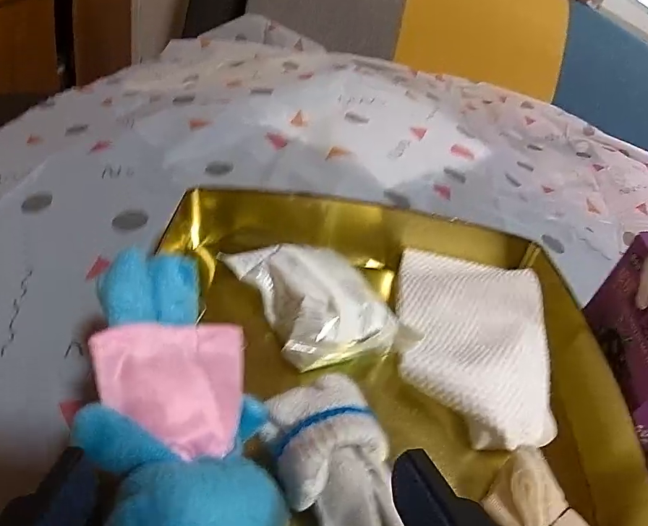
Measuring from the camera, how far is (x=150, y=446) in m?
0.135

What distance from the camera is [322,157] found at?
0.461 metres

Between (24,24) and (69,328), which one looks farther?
(24,24)

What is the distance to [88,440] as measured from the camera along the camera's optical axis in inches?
4.93

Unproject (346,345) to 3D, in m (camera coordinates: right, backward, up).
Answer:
(0.012, -0.233, -0.043)

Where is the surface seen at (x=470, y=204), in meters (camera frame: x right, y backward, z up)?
(0.168, -0.486, 0.069)

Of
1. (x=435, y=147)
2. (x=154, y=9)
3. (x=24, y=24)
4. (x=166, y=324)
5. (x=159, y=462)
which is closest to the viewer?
(x=159, y=462)

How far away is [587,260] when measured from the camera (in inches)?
18.30

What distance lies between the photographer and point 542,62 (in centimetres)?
88.6

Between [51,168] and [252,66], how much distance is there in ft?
1.554

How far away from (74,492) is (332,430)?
0.110 meters

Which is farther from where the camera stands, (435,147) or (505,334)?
(435,147)

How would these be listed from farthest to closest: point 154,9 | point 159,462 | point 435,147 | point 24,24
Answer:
1. point 154,9
2. point 24,24
3. point 435,147
4. point 159,462

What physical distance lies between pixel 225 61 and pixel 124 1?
2.517 ft

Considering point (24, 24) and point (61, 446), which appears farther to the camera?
point (24, 24)

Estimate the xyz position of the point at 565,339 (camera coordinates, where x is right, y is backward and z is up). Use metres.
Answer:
(0.178, -0.286, -0.047)

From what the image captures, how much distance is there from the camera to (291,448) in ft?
0.560

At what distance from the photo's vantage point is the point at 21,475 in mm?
163

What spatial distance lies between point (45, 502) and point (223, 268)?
251mm

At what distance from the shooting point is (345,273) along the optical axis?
274 mm

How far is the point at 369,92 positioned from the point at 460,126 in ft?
0.508

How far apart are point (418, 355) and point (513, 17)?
3.226 ft

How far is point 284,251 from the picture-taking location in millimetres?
273
